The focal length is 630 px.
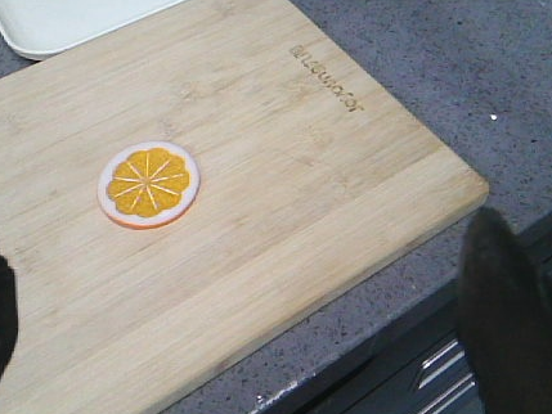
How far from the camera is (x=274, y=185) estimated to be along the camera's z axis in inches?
14.00

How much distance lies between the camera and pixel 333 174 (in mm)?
359

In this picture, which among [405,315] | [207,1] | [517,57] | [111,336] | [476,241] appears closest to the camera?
[476,241]

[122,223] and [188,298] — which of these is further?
[122,223]

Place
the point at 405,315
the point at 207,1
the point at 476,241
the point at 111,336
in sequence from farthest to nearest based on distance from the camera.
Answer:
the point at 207,1, the point at 405,315, the point at 111,336, the point at 476,241

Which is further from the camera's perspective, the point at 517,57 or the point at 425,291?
the point at 517,57

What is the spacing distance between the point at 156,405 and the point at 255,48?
0.773ft

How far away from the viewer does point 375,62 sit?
420mm

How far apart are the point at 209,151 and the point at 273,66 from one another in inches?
3.16

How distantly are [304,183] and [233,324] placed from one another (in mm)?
90

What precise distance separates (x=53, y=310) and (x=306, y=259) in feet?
0.422

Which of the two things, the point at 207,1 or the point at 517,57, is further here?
the point at 207,1

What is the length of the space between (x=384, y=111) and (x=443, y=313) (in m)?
0.121

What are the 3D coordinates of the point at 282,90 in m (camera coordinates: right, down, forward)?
(0.004, -0.074, 0.395)

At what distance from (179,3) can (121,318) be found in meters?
0.244

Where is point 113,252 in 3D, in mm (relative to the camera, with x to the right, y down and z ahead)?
(-85, 24, 332)

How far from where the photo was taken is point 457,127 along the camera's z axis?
1.267 feet

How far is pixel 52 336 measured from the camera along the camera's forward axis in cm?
30.7

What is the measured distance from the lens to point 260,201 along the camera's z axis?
0.350m

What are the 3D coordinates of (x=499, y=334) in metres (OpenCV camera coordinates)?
(0.031, 0.018, 0.092)

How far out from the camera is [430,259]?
33.9 centimetres

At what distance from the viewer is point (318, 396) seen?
33.0 cm

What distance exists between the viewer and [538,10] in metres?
0.439
